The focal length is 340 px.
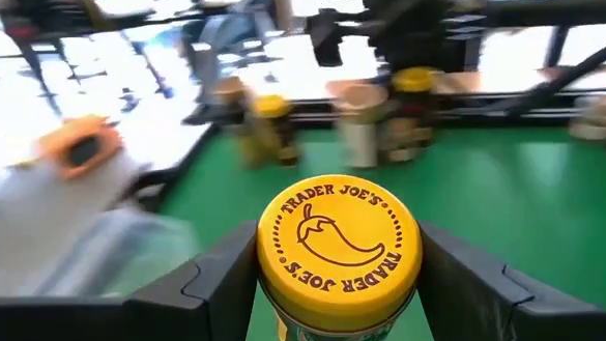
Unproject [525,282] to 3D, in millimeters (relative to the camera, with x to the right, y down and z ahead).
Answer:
(44, 22, 65)

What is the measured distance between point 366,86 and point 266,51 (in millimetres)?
1977

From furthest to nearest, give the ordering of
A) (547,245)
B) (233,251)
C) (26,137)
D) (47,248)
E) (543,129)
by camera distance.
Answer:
(26,137) > (47,248) > (543,129) > (547,245) > (233,251)

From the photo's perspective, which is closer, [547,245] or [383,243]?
[383,243]

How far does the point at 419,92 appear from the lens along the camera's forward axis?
16.96 inches

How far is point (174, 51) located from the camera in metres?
2.867

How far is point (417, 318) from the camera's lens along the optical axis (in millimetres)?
312

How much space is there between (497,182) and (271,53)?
6.800ft

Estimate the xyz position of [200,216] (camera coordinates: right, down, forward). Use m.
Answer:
(-0.147, 0.066, 0.482)

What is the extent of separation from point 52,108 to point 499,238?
3.308m

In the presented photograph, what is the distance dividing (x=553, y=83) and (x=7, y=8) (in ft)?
8.609

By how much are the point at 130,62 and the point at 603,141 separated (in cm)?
322.4

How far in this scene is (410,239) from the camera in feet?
0.315

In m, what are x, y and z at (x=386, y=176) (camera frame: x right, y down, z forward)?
(0.115, 0.009, 0.458)

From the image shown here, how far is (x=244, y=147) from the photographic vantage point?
1.679ft

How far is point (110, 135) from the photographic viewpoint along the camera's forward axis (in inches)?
89.72

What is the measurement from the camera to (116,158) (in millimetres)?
2278

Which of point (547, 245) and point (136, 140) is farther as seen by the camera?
point (136, 140)

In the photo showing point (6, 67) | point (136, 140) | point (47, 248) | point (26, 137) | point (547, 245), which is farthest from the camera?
point (6, 67)

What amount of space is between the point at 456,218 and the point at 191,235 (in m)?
0.339

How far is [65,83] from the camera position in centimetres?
274.0

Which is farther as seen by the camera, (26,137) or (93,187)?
(26,137)

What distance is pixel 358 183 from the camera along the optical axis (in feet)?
0.370
